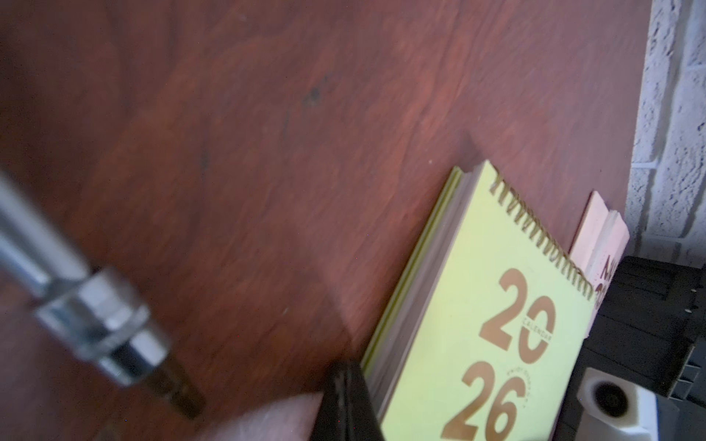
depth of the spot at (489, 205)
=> 10.5 cm
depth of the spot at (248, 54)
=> 5.8 cm
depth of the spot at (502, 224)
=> 11.2 cm
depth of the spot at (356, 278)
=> 9.2 cm
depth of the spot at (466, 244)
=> 10.1 cm
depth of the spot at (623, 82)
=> 22.0 cm
